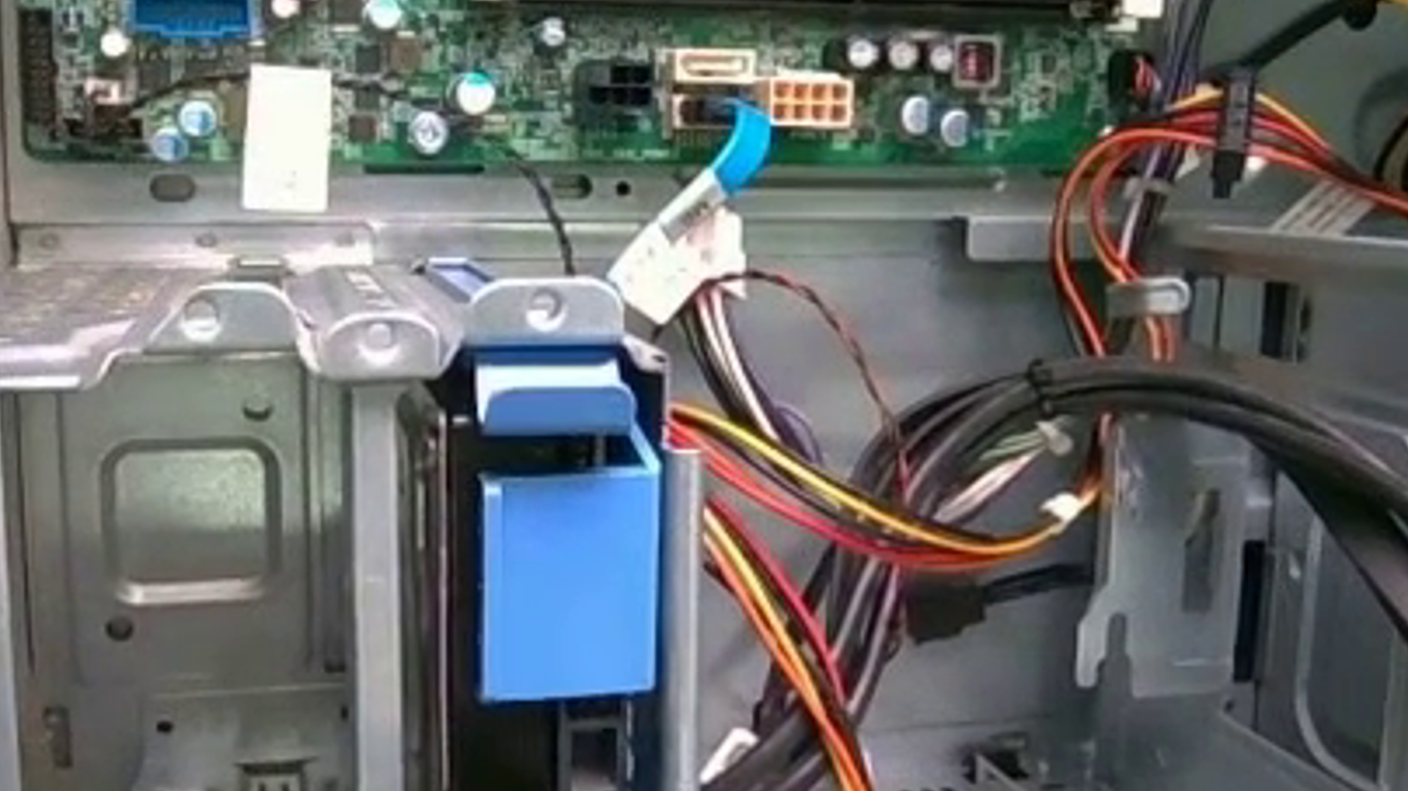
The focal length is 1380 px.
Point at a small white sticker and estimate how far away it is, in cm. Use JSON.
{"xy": [287, 102], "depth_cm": 22.2}
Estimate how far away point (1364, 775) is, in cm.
26.9
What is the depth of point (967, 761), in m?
0.35
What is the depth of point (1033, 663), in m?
0.35
